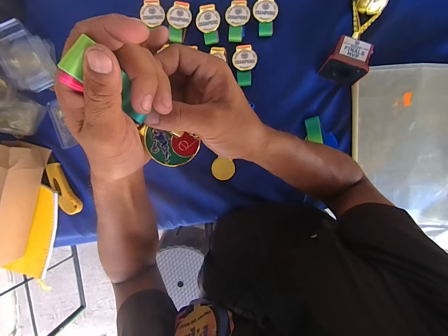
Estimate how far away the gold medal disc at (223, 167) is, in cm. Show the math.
Opposite edges: (211, 168), (235, 168)
Actual span ≈ 5.1 cm
Apparent span = 235 − 211 = 24 px
Focal length ≈ 240 px
Depth = focal length × actual span / apparent span = 240 × 5.1 / 24 = 51.0 cm
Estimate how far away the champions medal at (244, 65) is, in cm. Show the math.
Opposite edges: (243, 44), (248, 86)
Actual span ≈ 8.5 cm
Apparent span = √((248 − 243)² + (86 − 44)²) = 42 px
Depth = focal length × actual span / apparent span = 240 × 8.5 / 42 = 48.6 cm
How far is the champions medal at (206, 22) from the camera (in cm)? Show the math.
Opposite edges: (206, 4), (209, 45)
Actual span ≈ 8.4 cm
Apparent span = √((209 − 206)² + (45 − 4)²) = 41 px
Depth = focal length × actual span / apparent span = 240 × 8.4 / 41 = 49.2 cm
